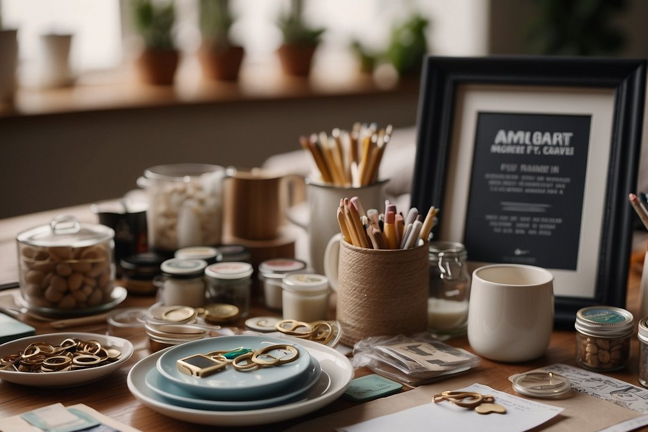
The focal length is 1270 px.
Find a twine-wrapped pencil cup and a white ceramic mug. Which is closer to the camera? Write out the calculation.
Twine-wrapped pencil cup: pixel (381, 291), depth ≈ 129.6 cm
White ceramic mug: pixel (329, 213), depth ≈ 145.0 cm
Comparison: 129.6 < 145.0
Closer to the camera: twine-wrapped pencil cup
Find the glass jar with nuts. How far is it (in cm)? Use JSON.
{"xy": [66, 266], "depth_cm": 137.7}
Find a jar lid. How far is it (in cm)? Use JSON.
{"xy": [66, 233], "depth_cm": 139.6}
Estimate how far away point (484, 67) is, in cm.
144.6
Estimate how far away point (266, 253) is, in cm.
152.7
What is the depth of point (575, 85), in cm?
140.7
